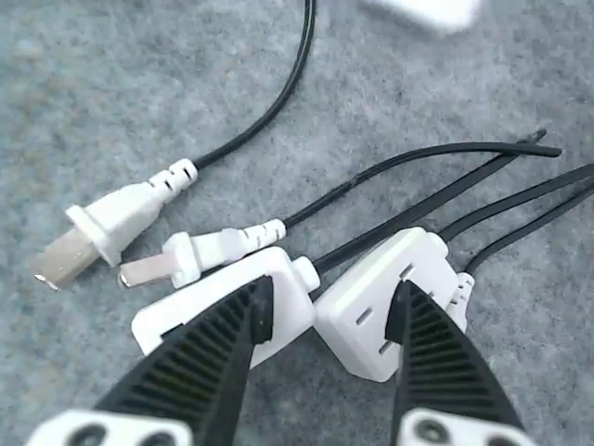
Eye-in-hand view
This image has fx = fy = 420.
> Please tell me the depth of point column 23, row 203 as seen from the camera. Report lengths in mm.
127 mm.
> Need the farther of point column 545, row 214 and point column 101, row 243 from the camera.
Point column 545, row 214.
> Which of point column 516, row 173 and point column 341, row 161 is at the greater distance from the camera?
Point column 516, row 173.
